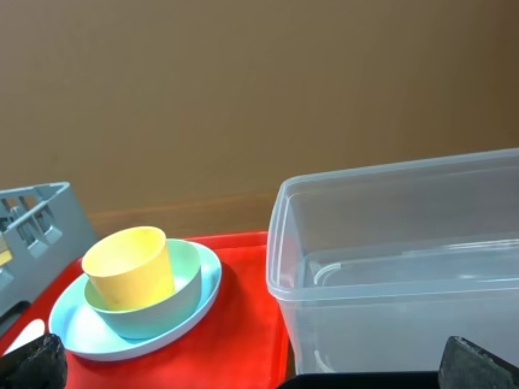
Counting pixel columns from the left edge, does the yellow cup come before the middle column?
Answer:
yes
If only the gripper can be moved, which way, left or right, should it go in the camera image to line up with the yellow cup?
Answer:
left
